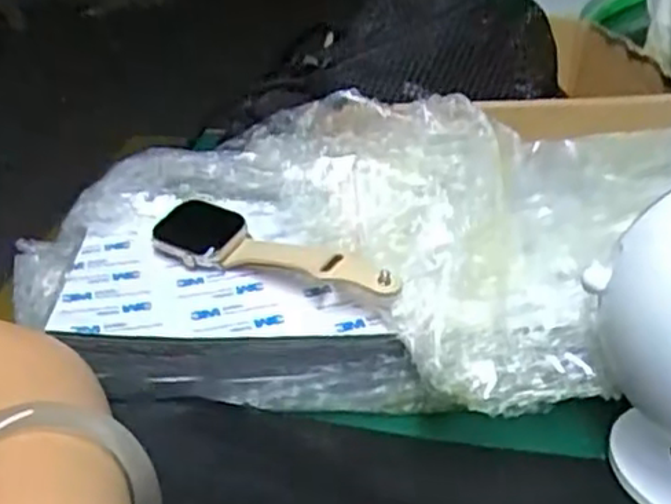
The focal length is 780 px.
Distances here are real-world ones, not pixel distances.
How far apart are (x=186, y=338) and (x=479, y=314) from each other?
0.120 meters

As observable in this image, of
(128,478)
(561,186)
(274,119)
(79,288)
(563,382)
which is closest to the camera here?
(128,478)

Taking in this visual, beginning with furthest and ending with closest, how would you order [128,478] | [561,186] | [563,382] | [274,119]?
[274,119] > [561,186] > [563,382] > [128,478]

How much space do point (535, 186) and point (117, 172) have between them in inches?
8.59

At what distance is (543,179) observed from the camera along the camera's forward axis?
0.389m

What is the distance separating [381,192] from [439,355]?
0.102m

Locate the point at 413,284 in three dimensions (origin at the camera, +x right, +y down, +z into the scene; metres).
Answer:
(0.031, 0.013, 0.320)

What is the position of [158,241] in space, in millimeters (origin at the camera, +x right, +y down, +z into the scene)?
(-85, -5, 369)

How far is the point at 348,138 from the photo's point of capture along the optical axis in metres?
0.393

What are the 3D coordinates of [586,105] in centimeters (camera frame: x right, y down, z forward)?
(13.0, -7.6, 41.9)

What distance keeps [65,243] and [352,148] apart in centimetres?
15.4

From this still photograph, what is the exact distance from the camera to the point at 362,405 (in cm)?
33.0

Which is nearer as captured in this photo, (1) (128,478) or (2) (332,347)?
(1) (128,478)

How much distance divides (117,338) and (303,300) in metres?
0.081

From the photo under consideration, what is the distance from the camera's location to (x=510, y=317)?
32.4 centimetres

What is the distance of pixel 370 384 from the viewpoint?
0.325 m

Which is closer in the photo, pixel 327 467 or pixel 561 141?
pixel 327 467

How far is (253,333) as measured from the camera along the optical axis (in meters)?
0.322

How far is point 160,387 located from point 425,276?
121mm

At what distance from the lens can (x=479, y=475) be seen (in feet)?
0.994

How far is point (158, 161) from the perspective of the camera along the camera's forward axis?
16.38 inches

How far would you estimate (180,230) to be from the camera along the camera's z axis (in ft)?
1.217

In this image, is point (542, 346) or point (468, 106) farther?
point (468, 106)
